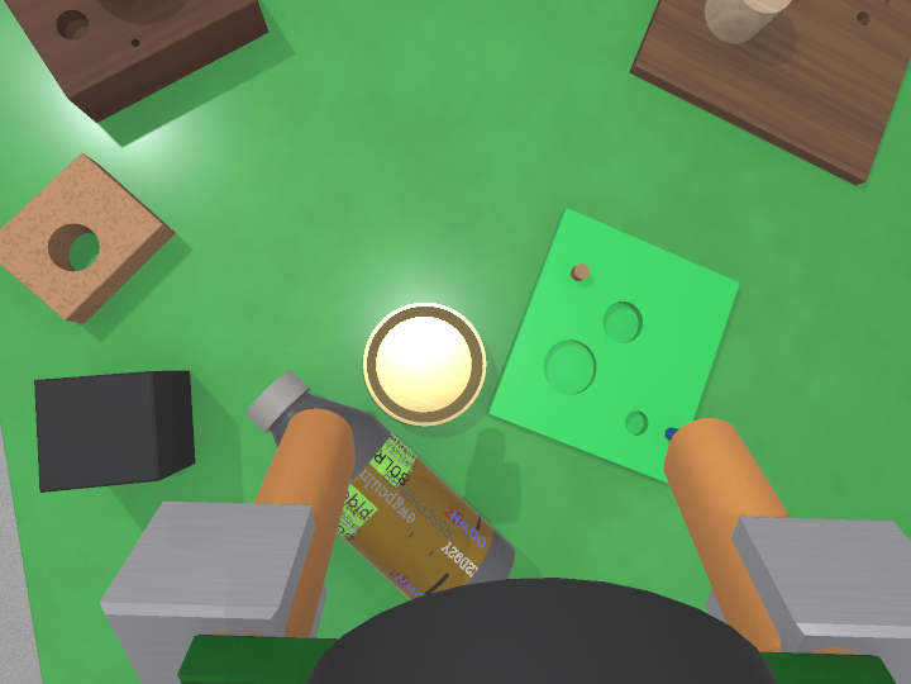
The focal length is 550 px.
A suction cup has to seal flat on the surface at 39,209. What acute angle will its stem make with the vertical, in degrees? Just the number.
0

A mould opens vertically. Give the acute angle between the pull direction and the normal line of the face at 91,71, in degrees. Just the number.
0

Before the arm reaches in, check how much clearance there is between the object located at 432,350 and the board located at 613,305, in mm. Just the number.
10

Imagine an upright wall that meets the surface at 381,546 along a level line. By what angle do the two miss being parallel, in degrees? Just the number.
62

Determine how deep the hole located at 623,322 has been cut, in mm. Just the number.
6

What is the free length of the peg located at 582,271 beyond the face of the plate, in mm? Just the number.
7

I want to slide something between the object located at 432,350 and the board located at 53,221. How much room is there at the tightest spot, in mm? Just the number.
117

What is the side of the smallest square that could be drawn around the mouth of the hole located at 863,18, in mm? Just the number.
9

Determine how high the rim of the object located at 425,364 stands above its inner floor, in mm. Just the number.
10

